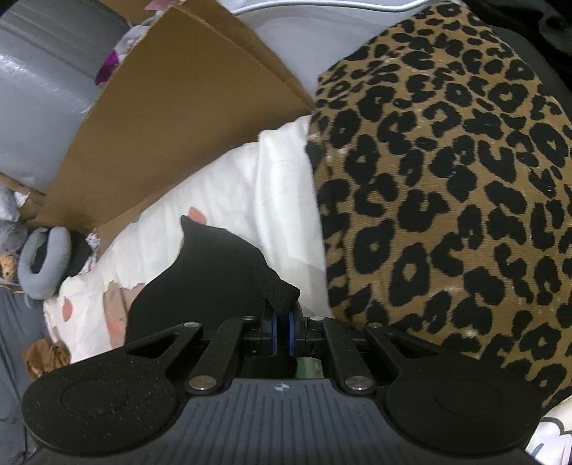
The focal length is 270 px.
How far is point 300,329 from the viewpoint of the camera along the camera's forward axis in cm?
10.1

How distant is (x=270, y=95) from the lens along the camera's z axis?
27.5cm

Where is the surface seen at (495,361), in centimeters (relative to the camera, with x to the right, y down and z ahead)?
(10.9, 6.2, 9.5)

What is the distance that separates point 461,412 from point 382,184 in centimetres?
11.8

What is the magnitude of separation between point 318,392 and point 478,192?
0.12 m

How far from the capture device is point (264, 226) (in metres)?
0.27

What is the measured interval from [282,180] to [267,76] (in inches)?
4.65

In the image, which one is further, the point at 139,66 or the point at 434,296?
the point at 139,66

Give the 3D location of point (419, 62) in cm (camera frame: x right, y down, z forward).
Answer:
(9.9, -13.3, 14.5)

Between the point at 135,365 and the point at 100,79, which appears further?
the point at 100,79

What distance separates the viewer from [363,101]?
15.6cm

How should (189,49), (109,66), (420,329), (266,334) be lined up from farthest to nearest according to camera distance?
(109,66) > (189,49) > (420,329) > (266,334)

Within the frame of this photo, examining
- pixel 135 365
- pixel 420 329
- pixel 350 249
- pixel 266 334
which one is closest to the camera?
pixel 135 365

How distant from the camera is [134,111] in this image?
0.904 ft

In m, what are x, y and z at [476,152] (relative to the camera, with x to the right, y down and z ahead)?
(0.104, -0.048, 0.110)

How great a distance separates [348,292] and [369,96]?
0.421 feet

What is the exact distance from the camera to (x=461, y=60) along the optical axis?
0.13 metres

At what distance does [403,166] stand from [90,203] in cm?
74.2

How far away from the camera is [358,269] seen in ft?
0.46

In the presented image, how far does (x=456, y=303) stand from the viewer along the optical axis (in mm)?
107

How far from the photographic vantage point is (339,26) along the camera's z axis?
207 mm

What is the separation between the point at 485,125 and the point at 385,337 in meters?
0.13

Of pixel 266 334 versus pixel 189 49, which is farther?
pixel 189 49
